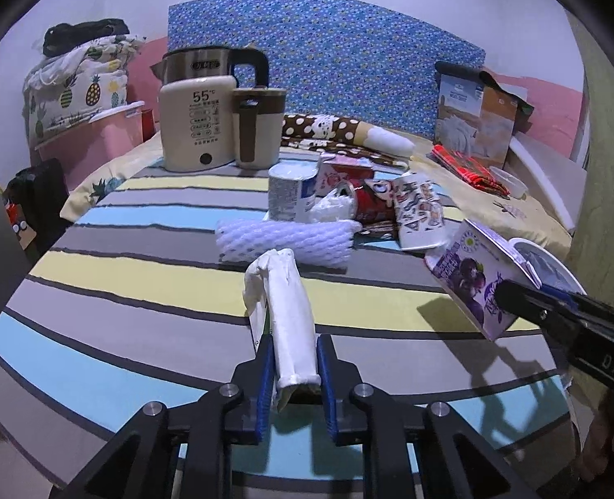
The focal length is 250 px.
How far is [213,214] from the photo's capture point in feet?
0.879

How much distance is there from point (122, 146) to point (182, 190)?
87.2 cm

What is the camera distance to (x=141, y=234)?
22.6cm

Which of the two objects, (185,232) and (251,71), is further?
(251,71)

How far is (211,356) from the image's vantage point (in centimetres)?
13.6

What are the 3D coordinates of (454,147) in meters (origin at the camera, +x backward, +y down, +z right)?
(-1.167, -0.591, 0.819)

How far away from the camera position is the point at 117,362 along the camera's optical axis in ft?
0.382

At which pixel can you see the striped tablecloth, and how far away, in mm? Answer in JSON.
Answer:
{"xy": [136, 284], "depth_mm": 172}

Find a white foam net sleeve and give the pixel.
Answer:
(284,242)

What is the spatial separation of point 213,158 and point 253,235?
26.0 centimetres

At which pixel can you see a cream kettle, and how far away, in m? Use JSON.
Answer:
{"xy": [200, 119], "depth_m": 0.329}

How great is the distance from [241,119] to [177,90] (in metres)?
0.122

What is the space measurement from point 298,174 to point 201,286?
0.129 m

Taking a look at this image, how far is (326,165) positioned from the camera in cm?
30.0

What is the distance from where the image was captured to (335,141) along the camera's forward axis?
0.773m

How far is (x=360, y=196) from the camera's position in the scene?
0.812ft

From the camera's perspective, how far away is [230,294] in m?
0.179

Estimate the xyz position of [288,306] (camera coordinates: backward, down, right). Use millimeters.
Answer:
(-113, 26, -9)

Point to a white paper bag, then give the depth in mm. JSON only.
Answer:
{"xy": [290, 312], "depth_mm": 109}

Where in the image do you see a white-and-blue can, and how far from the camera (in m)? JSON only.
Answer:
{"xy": [290, 191], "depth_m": 0.226}

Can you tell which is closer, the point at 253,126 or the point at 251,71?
the point at 253,126

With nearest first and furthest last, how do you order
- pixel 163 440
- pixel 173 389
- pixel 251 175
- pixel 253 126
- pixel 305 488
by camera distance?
pixel 163 440 → pixel 305 488 → pixel 173 389 → pixel 253 126 → pixel 251 175
